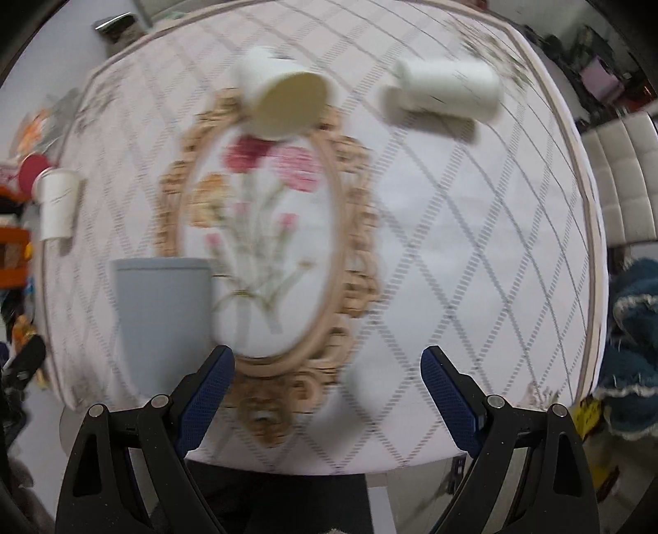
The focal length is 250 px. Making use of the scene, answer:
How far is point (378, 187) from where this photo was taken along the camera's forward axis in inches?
7.98

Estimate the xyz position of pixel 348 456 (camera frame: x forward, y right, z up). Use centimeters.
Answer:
(20.4, 2.1, -17.4)

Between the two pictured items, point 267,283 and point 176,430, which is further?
point 267,283

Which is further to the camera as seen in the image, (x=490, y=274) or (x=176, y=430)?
(x=490, y=274)

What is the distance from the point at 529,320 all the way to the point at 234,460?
34.4 centimetres

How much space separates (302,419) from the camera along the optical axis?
0.672ft

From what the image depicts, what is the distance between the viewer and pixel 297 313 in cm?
20.5

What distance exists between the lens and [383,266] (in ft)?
0.665

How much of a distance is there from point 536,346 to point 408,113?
0.279 m

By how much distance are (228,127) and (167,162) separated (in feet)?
0.248

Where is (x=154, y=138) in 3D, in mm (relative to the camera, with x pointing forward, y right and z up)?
(209, -199, 163)

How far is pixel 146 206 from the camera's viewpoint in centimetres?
20.9

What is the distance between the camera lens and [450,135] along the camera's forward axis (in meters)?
0.201

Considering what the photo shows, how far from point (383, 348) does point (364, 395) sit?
0.046m

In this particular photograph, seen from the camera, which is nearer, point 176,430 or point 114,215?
point 176,430

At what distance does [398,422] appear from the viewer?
0.203 m

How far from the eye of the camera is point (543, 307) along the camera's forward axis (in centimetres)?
19.8

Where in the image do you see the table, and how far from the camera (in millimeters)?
(473, 230), 201 millimeters
